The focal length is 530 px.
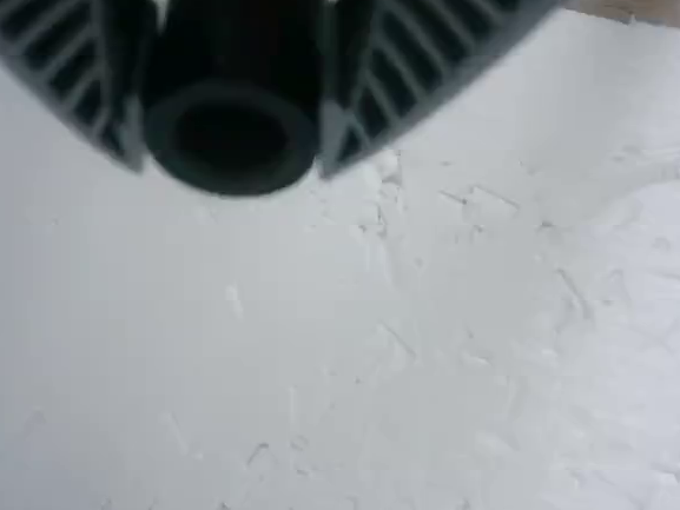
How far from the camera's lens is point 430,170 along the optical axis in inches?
10.07

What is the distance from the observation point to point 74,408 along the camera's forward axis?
0.884ft

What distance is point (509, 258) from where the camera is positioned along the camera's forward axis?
0.255 meters

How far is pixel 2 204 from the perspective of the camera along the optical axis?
26.9 cm

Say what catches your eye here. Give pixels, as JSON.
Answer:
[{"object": "black sleeve", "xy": [230, 133]}]

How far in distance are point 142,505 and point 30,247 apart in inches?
5.46

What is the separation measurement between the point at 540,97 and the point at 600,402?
0.150 metres

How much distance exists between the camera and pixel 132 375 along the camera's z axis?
268mm

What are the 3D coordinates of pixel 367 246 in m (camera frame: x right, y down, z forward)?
(0.013, -0.004, 0.259)

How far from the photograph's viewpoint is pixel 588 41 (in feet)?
0.824

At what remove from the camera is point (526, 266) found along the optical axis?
254 mm

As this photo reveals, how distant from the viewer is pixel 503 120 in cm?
25.4

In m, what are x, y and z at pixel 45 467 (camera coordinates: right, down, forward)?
(-0.146, 0.106, 0.270)

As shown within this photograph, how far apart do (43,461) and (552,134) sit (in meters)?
0.297

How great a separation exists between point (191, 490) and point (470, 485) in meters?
0.138
